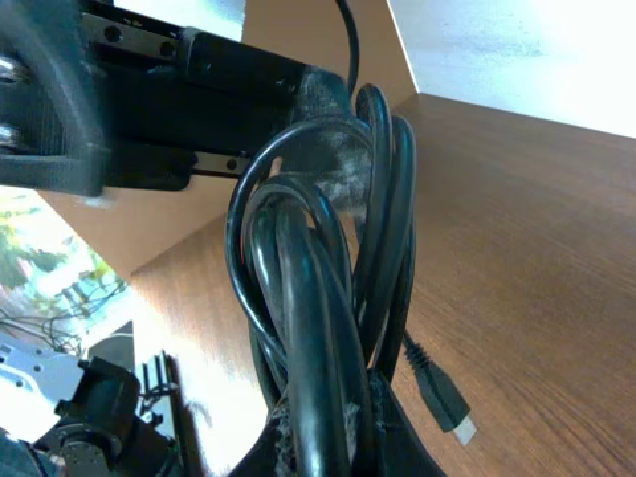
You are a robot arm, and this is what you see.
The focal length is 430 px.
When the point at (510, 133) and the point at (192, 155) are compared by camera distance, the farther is the point at (510, 133).
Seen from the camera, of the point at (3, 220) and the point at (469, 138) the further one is the point at (3, 220).
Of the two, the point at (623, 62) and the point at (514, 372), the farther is the point at (623, 62).
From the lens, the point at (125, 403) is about 17.6 inches away.
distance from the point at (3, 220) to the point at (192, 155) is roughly 99.5 inches
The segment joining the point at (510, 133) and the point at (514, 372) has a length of 19.2 inches.
